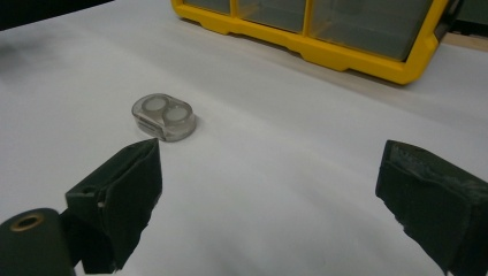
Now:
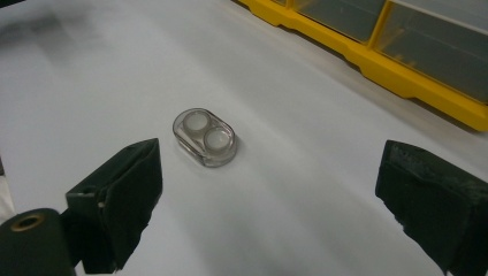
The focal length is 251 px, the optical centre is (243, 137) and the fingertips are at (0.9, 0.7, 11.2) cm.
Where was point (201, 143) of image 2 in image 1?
[160, 120]
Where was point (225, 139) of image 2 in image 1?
[183, 113]
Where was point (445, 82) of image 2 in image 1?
[369, 50]
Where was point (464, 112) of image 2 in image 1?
[388, 69]
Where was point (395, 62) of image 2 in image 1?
[328, 43]
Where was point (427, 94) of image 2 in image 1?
[358, 63]
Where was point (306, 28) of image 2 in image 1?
[251, 29]
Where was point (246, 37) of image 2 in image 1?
[200, 44]
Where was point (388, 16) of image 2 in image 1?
[312, 8]
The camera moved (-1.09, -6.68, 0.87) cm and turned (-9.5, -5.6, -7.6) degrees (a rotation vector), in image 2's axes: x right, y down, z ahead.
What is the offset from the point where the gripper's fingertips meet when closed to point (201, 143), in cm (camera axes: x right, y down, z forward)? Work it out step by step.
Same point in image 1: (160, 120)
Lens distortion: small
Corrected for the turn = (160, 120) rotated by (9.5, 5.6, 7.6) degrees = (190, 69)
Parallax in y = 69 - 143 = -74 px
Pixels from centre = 69 - 137 = -68 px
Depth = (focal length * move down - pixels from centre * move ahead) / parallax = (251 * (-6.68) - (-68) * 0.87) / (-74) = (-1676.68 - (-59.16)) / (-74) = -1617.52 / (-74) = 21.9 cm
Right of the camera = (x - centre x) * depth / focal length = (201 - 243) * 21.9 / 251 = -3.7 cm
Down from the camera = (y - centre y) * depth / focal length = (143 - 137) * 21.9 / 251 = 0.5 cm
From the fingertips = (right, down, depth) - fingertips = (-3.7, 0.5, 21.9) - (0.9, 0.7, 11.2) = (-4.6, -0.2, 10.7) cm
If I closed now, would that point be between the fingertips? no
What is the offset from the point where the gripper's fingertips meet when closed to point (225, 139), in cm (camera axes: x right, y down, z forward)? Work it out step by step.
Same point in image 1: (183, 113)
Lens distortion: small
Corrected for the turn = (183, 113) rotated by (9.5, 5.6, 7.6) degrees = (213, 65)
Parallax in y = 65 - 139 = -74 px
Pixels from centre = 65 - 137 = -72 px
Depth = (focal length * move down - pixels from centre * move ahead) / parallax = (251 * (-6.68) - (-72) * 0.87) / (-74) = (-1676.68 - (-62.64)) / (-74) = -1614.04 / (-74) = 21.8 cm
Right of the camera = (x - centre x) * depth / focal length = (225 - 243) * 21.8 / 251 = -1.6 cm
Down from the camera = (y - centre y) * depth / focal length = (139 - 137) * 21.8 / 251 = 0.2 cm
From the fingertips = (right, down, depth) - fingertips = (-1.6, 0.2, 21.8) - (0.9, 0.7, 11.2) = (-2.5, -0.5, 10.6) cm
If I closed now, would that point be between the fingertips? no
